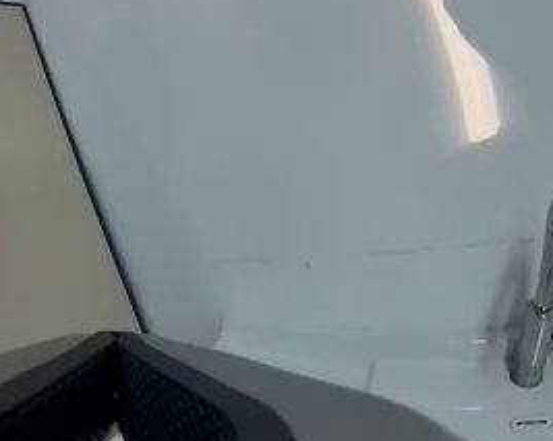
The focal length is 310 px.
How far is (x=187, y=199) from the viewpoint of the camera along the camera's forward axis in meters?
0.620

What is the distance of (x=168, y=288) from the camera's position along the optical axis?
0.704 metres

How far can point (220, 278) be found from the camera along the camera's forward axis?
0.643 metres

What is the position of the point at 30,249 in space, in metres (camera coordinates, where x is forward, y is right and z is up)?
(0.536, -0.513, -0.081)

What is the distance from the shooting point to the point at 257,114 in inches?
20.66

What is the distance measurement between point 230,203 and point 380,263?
0.875 feet

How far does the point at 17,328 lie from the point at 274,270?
1.736 feet

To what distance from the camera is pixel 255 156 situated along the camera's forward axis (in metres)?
0.548

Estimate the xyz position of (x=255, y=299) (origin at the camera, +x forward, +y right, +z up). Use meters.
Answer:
(0.627, -0.034, -0.151)

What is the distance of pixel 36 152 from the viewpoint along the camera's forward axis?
587 millimetres

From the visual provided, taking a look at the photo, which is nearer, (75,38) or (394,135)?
(394,135)

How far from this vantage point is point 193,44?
518mm

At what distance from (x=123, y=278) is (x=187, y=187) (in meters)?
0.332

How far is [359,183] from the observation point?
0.507m

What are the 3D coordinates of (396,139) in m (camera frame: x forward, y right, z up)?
(0.472, 0.174, 0.108)

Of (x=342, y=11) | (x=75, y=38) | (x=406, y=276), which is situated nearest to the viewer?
(x=342, y=11)

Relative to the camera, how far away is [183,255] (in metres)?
0.661

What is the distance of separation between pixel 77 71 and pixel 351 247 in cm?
73.0

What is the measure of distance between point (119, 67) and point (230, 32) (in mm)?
282

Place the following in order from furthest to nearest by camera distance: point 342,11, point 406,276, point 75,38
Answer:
point 75,38, point 406,276, point 342,11

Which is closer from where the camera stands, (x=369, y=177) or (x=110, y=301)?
(x=369, y=177)

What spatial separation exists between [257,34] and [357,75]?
0.559 feet

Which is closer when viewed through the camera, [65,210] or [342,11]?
[342,11]
